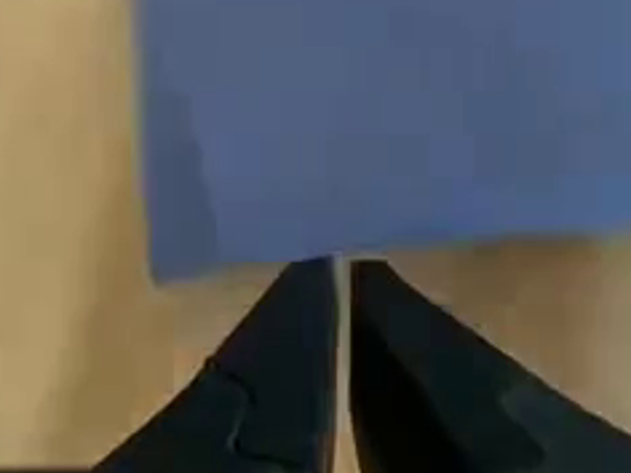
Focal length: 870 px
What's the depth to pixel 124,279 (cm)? approx. 13.1 centimeters
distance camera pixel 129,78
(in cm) approx. 13.2 centimeters
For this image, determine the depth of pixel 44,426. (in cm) approx. 13.3 centimeters
